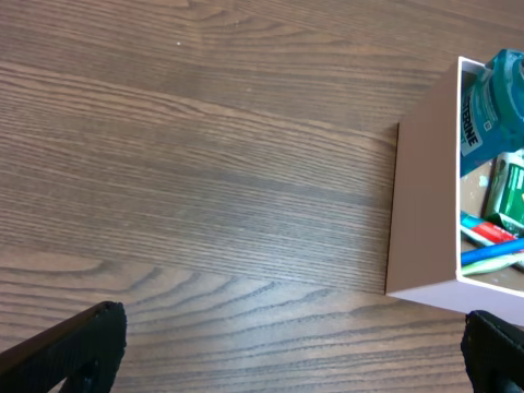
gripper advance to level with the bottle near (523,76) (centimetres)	18.0
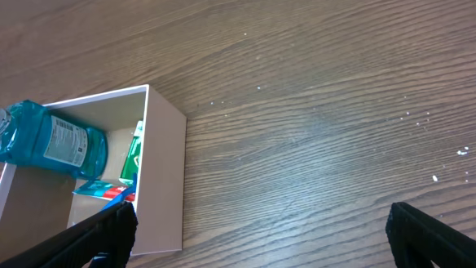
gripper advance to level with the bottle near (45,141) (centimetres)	20.7
